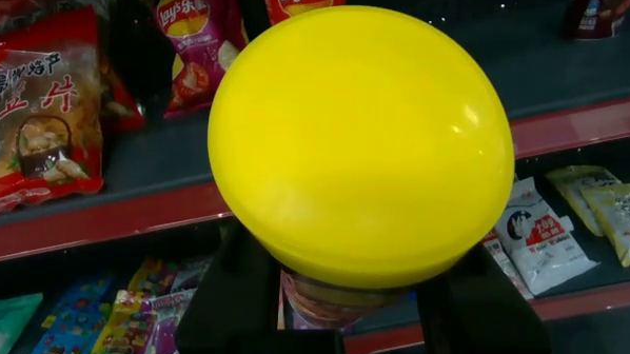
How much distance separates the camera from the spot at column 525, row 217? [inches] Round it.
26

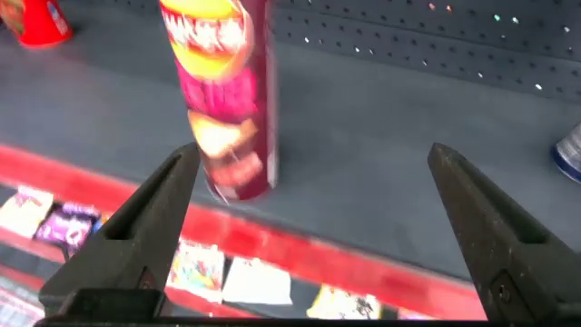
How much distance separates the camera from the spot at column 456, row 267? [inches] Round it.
9

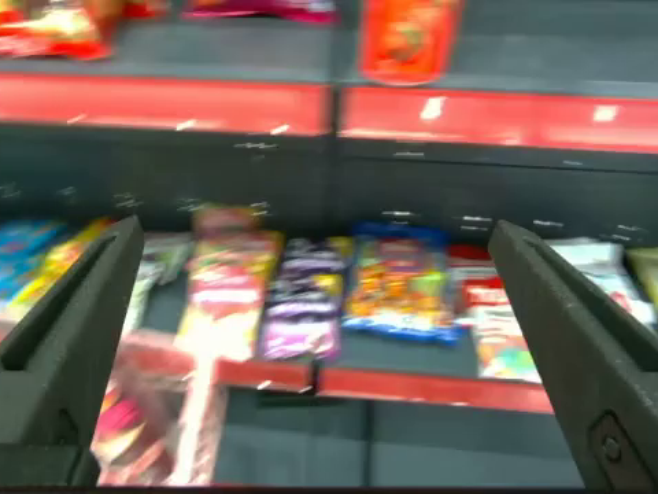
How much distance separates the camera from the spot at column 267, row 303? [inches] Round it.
27

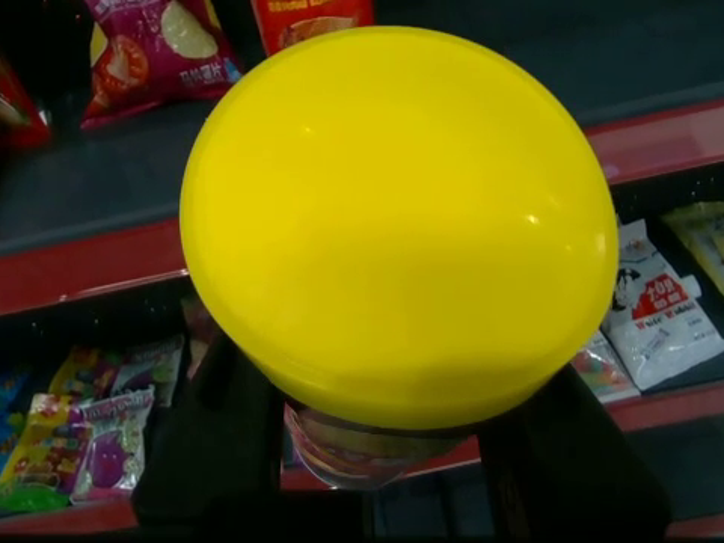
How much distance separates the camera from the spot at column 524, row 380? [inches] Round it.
3

